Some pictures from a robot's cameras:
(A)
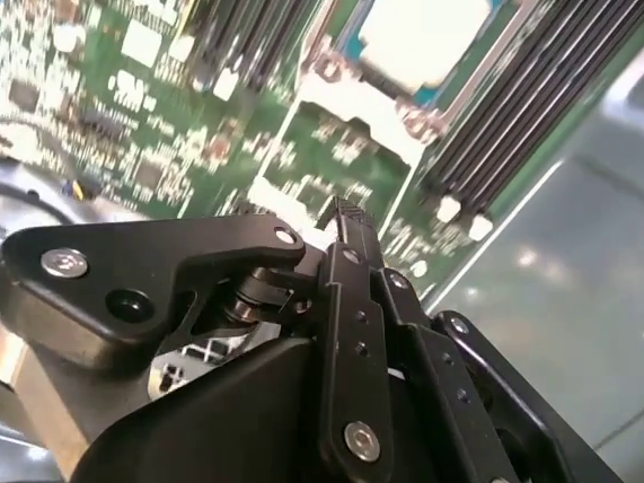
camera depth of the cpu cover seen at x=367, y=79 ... 190 mm
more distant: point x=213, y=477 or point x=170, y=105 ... point x=170, y=105
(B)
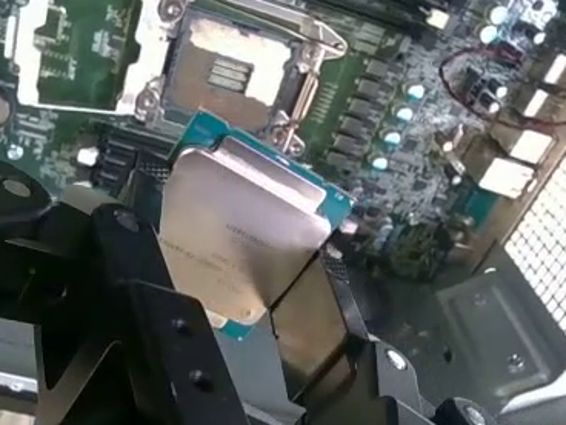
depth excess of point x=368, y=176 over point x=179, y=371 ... 271 mm
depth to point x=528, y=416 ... 258 mm
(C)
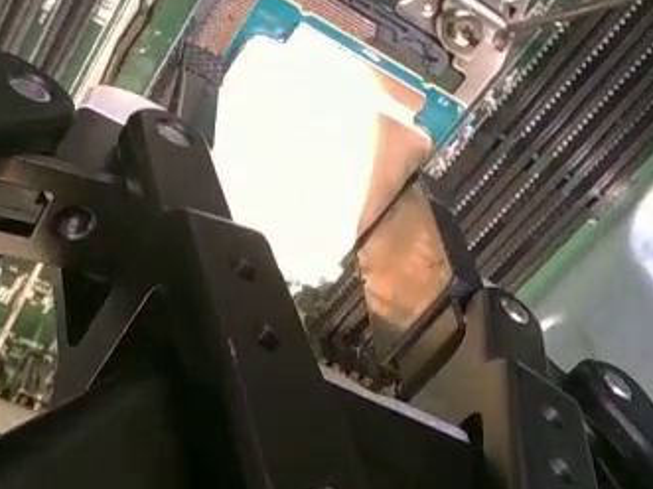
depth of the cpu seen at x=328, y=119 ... 141 mm
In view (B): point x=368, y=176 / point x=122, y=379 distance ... 277 mm
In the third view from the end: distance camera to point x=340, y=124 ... 204 mm
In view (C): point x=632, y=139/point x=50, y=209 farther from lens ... point x=632, y=139
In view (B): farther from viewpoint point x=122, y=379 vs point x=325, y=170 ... point x=325, y=170
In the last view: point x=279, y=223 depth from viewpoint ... 152 mm
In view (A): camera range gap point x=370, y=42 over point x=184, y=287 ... 92 mm
